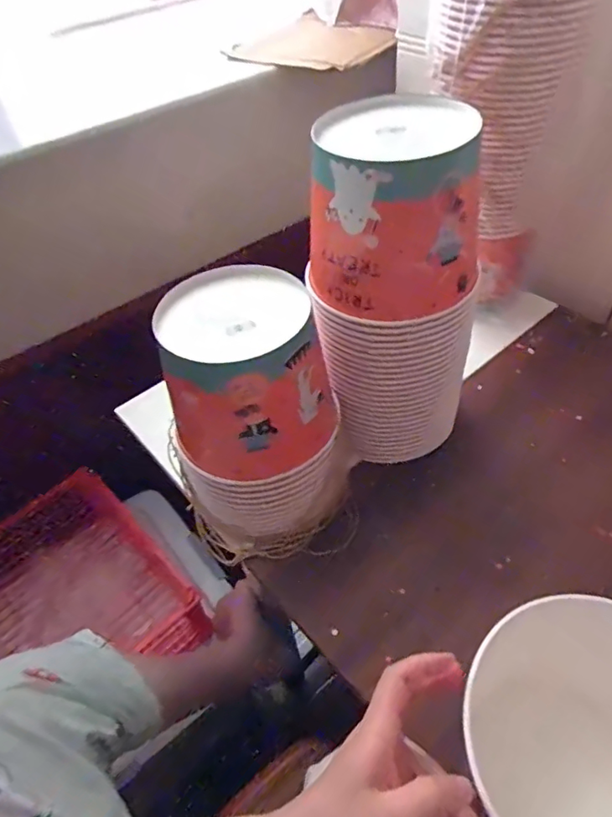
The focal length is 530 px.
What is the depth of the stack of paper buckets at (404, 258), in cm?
53.5
